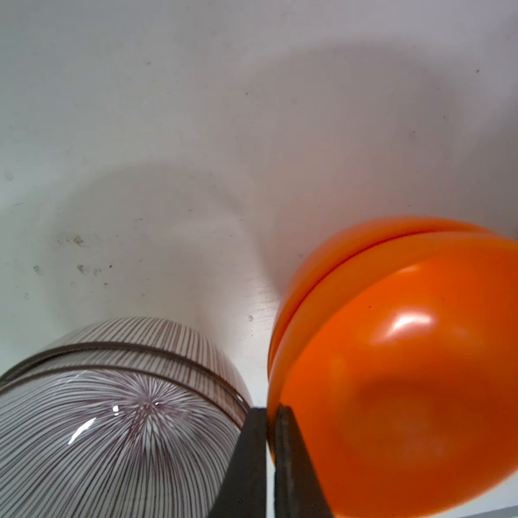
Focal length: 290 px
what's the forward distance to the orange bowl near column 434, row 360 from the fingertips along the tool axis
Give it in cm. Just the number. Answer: 3.6
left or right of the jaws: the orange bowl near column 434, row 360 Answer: right
